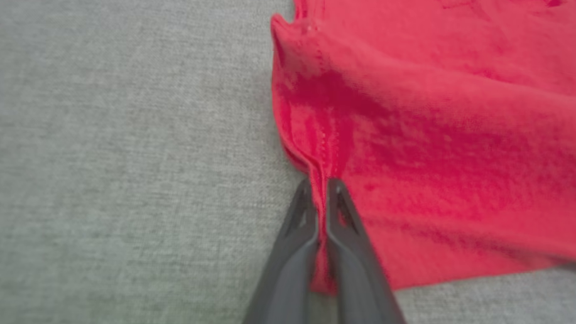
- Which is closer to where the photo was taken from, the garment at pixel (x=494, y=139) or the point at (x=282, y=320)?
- The point at (x=282, y=320)
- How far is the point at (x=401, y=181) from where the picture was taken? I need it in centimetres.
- 10.1 centimetres
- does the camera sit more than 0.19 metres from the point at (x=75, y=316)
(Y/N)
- N
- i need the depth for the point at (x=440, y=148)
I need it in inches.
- 3.9 inches
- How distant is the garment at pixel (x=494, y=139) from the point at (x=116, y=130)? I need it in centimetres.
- 12.8 centimetres
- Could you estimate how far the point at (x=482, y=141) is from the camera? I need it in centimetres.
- 9.8 centimetres
